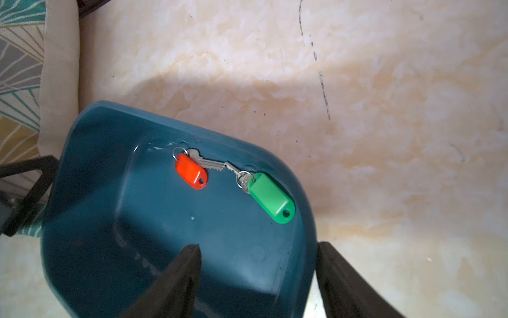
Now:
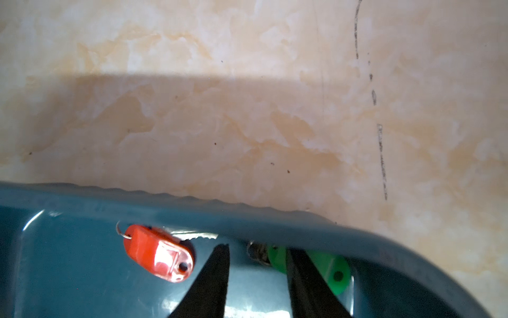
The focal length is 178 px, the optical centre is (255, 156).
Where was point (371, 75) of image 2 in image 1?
[312, 42]
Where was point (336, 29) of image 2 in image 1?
[287, 22]
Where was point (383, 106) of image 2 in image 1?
[322, 60]
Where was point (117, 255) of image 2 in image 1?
[174, 177]
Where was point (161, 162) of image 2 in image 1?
[195, 123]
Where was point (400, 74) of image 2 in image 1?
[331, 37]
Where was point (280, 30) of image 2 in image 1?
[255, 33]
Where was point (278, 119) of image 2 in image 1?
[256, 84]
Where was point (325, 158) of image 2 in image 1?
[286, 101]
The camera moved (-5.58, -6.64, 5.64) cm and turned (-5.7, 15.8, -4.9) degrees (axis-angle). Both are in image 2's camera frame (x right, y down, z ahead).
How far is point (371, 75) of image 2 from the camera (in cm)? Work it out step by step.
Same point in image 1: (312, 42)
Lens distortion: small, but non-square pixels can throw off triangulation
Depth ≈ 11.1 cm
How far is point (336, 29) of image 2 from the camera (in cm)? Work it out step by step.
Same point in image 1: (287, 22)
Lens distortion: small, but non-square pixels can throw off triangulation
Depth ≈ 11.3 cm
